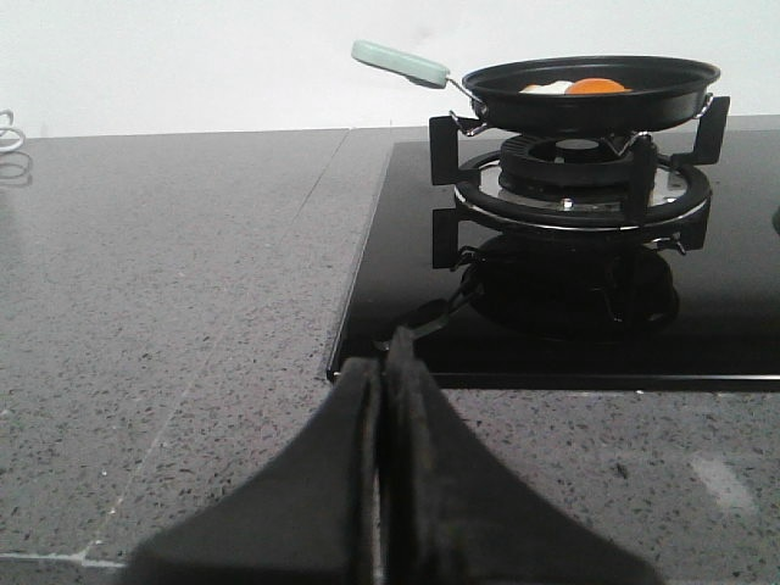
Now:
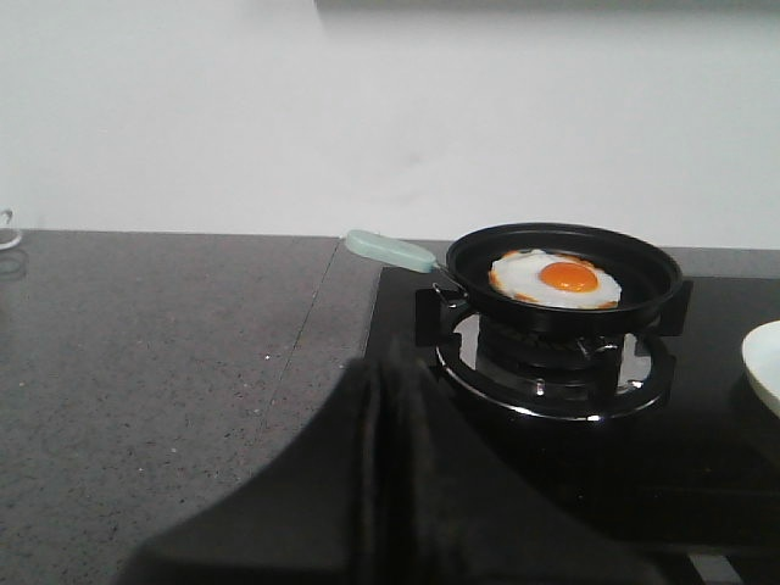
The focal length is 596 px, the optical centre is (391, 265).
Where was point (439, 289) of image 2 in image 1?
[456, 116]
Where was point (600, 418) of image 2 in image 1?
[633, 227]
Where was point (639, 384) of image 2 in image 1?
[674, 199]
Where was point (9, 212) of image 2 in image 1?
[9, 113]
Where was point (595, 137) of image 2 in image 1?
out of view
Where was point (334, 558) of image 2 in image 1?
on the gripper
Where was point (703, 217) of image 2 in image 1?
[736, 78]
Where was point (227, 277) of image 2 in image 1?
[234, 159]
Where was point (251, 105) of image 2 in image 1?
out of view
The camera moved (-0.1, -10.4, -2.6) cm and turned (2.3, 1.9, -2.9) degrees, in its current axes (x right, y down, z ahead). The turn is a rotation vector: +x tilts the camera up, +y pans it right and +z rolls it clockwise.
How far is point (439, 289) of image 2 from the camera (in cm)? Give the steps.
In image 1: (456, 116)
Lens distortion: small
Corrected for the turn = (456, 116) rotated by (-2.3, -1.9, 2.9) degrees = (442, 145)
Shift in y = 145 − 289 = -144 px
Pixels from centre = 145 − 265 = -120 px
Depth = (focal length × move down − pixels from centre × move ahead) ÷ shift = (596 × (-10.4) − (-120) × (-2.6)) ÷ (-144) = (-6198.4 − 312) ÷ (-144) = -6510.4 ÷ (-144) = 45.2 cm
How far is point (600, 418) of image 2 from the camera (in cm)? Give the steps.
In image 1: (633, 227)
Lens distortion: small
Corrected for the turn = (633, 227) rotated by (-2.3, -1.9, 2.9) degrees = (611, 263)
Shift in y = 263 − 418 = -155 px
Pixels from centre = 263 − 265 = -2 px
Depth = (focal length × move down − pixels from centre × move ahead) ÷ shift = (596 × (-10.4) − (-2) × (-2.6)) ÷ (-155) = (-6198.4 − 5.2) ÷ (-155) = -6203.6 ÷ (-155) = 40.0 cm
